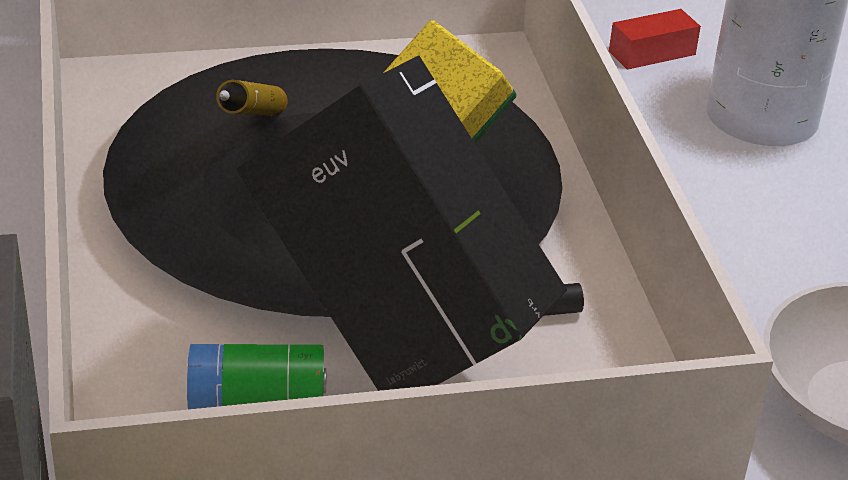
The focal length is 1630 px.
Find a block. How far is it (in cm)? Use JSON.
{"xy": [654, 38], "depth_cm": 100.5}
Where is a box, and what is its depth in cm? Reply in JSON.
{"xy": [404, 231], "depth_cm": 70.1}
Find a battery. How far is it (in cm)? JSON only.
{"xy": [253, 373], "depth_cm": 72.9}
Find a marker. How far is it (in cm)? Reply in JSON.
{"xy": [251, 98], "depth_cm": 84.6}
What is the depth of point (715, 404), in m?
0.699
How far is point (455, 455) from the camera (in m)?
0.687
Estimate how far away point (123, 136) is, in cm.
89.6
